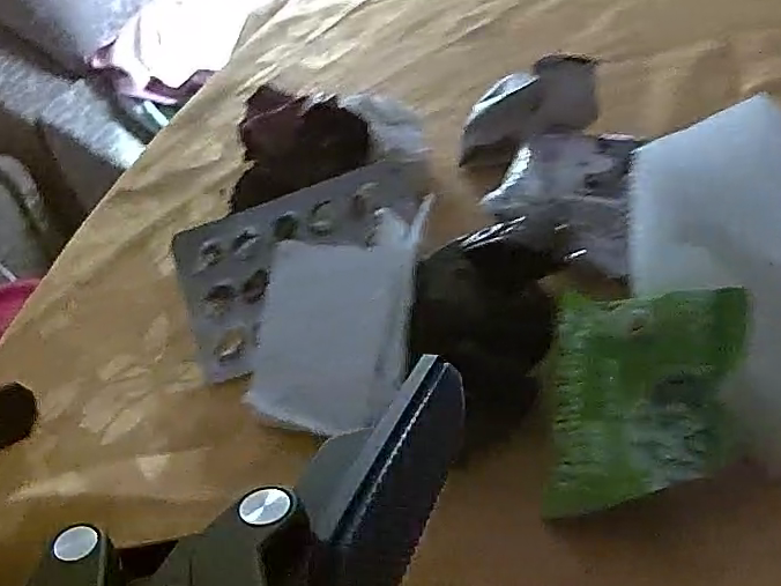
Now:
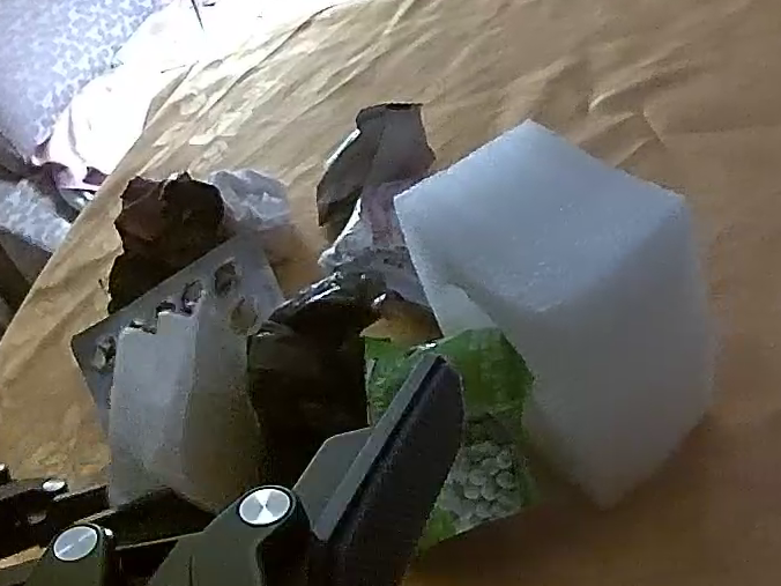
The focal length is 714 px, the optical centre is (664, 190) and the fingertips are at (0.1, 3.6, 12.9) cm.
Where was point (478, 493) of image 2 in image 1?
[669, 453]
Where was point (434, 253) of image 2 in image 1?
[674, 209]
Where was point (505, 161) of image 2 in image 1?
[754, 129]
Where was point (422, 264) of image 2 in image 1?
[645, 218]
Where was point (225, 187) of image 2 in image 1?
[369, 113]
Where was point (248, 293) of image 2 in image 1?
[388, 222]
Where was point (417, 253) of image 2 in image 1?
[644, 207]
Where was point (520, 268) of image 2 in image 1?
out of view
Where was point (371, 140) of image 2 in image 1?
[542, 89]
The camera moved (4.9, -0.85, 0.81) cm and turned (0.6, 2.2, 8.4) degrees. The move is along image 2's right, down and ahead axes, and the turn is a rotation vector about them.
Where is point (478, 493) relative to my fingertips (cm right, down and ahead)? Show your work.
Same point in image 1: (669, 453)
Lens distortion: too large to triangulate
Depth by eye ≈ 15.5 cm
Right of the camera ≈ -4.4 cm
Down from the camera ≈ 7.2 cm
Offset = (right, down, depth) - fingertips = (-4.4, 7.2, 15.5) - (0.1, 3.6, 12.9) = (-4.5, 3.6, 2.6) cm
Between the fingers? no
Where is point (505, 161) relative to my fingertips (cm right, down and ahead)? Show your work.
Same point in image 1: (754, 129)
Lens distortion: small
With the camera's turn undone = (754, 129) rotated by (-0.6, -2.2, -8.4) degrees = (717, 126)
Parallax in x = 717 - 505 = 212 px
Pixels from centre = 717 - 664 = 53 px
Depth = (focal length * move right - pixels from centre * move ahead) / parallax = (714 * 4.9 - 53 * 0.81) / 212 = (3498.6 - 42.93) / 212 = 3455.67 / 212 = 16.3 cm
Right of the camera = (x - centre x) * depth / focal length = (505 - 664) * 16.3 / 714 = -3.6 cm
Down from the camera = (y - centre y) * depth / focal length = (161 - 190) * 16.3 / 714 = -0.7 cm
Offset = (right, down, depth) - fingertips = (-3.6, -0.7, 16.3) - (0.1, 3.6, 12.9) = (-3.7, -4.3, 3.4) cm
Between the fingers? no
